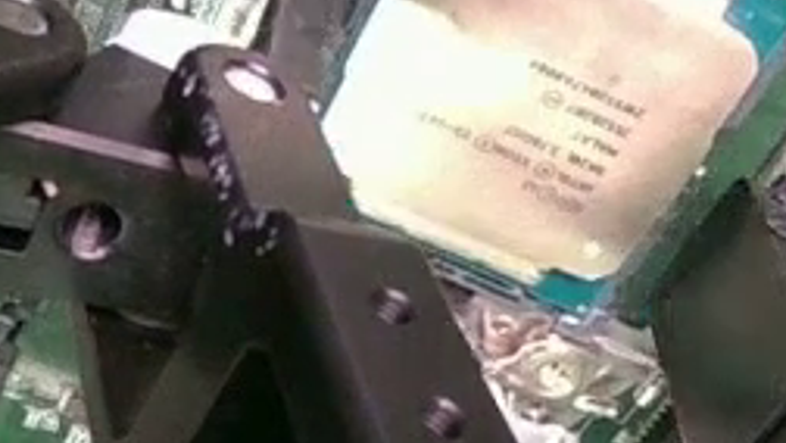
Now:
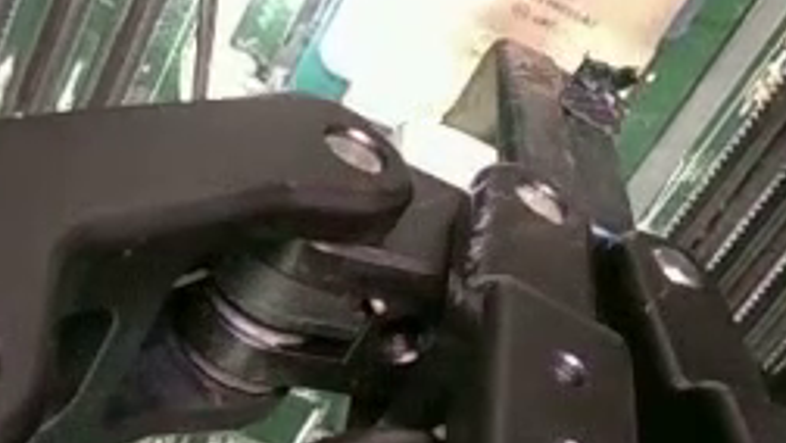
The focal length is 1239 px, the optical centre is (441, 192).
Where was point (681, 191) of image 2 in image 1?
hidden
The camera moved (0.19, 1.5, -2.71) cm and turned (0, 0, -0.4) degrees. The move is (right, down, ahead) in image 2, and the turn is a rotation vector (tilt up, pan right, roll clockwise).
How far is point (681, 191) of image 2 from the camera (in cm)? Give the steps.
In image 1: hidden, so can't triangulate
Depth by eye ≈ 19.7 cm
